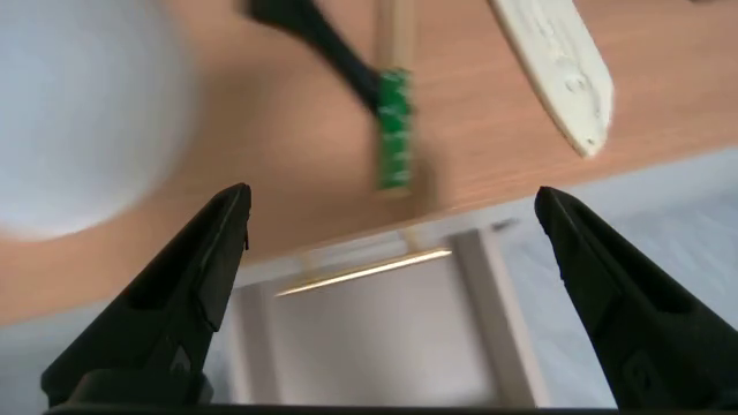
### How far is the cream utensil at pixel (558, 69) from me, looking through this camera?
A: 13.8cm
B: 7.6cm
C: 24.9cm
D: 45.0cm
C: 24.9cm

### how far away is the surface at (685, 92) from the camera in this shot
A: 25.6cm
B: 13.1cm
A: 25.6cm

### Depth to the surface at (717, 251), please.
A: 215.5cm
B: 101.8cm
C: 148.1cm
B: 101.8cm

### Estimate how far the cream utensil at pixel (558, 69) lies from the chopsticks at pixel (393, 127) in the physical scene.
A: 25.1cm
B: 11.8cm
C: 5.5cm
B: 11.8cm

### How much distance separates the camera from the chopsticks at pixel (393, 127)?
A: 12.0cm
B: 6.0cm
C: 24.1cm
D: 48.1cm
C: 24.1cm

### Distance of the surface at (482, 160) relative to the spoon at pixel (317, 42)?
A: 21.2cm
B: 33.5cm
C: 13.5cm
C: 13.5cm

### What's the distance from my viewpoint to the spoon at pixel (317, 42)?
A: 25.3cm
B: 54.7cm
A: 25.3cm

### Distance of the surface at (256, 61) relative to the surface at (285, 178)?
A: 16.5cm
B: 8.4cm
B: 8.4cm

